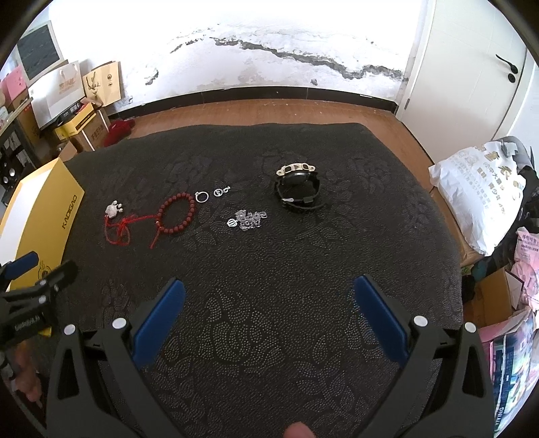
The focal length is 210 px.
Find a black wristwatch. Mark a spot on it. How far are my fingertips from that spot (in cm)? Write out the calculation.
Where the fingertips would meet: pixel (272, 278), depth ≈ 12.9 cm
Black wristwatch: pixel (296, 181), depth ≈ 28.7 cm
Forward = object depth - fingertip depth = 28.7 - 12.9 = 15.8 cm
Right of the fingertips ≈ 3.5 cm
Down from the fingertips ≈ -9.1 cm
Total distance = √(forward² + right² + down²) = √(15.8² + 3.5² + (-9.1)²) = 18.6 cm
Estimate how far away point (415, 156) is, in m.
1.090
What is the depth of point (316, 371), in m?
0.175
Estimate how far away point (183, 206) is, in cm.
28.6
